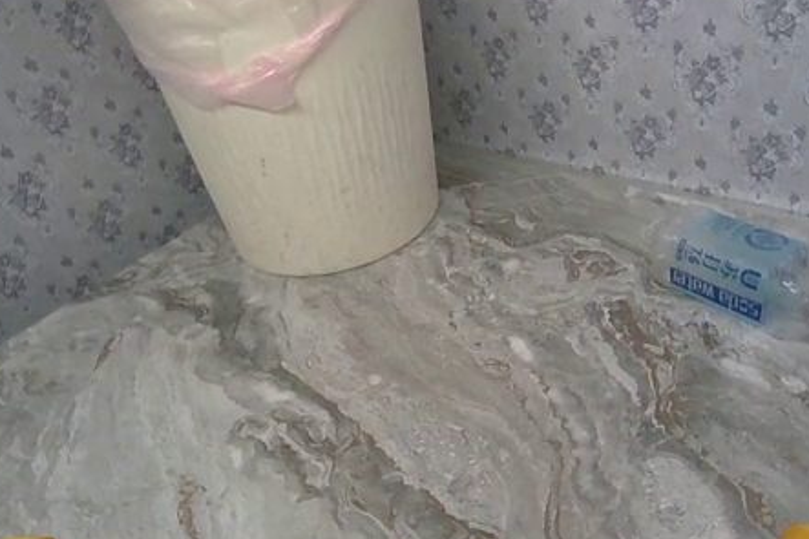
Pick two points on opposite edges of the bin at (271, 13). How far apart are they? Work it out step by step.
True span: about 22.1 cm
Edges: (160, 80), (422, 55)
Apparent span = sqrt((422 - 160)^2 + (80 - 55)^2) = 263 px
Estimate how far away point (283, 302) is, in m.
0.653
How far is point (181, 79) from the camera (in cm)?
56.0
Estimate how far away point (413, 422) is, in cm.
50.4
